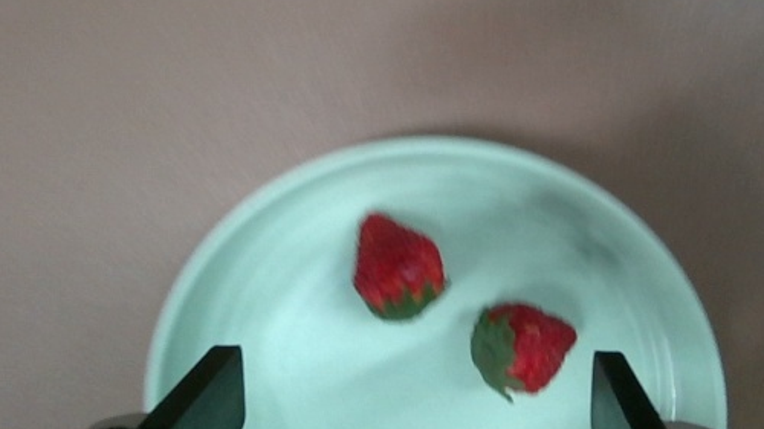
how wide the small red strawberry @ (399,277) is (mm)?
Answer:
30
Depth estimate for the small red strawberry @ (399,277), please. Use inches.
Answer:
7.7
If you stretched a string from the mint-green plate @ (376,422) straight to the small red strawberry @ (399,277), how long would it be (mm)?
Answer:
68
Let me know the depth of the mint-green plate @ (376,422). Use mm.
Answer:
224
